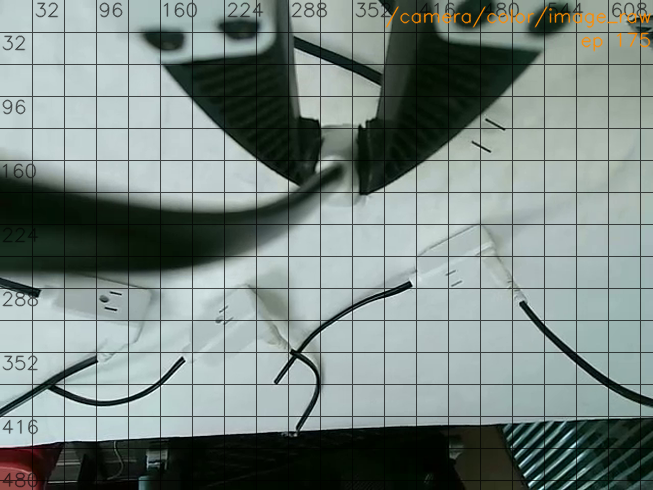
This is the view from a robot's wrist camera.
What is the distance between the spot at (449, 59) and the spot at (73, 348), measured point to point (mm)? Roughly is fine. About 308 mm
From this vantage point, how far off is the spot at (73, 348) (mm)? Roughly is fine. About 307 mm
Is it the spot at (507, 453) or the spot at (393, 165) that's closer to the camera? The spot at (393, 165)
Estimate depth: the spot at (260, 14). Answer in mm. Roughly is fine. About 72 mm
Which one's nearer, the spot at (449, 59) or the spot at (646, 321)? The spot at (449, 59)
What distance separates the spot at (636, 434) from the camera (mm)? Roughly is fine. About 814 mm
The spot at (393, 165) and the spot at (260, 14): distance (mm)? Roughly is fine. About 55 mm
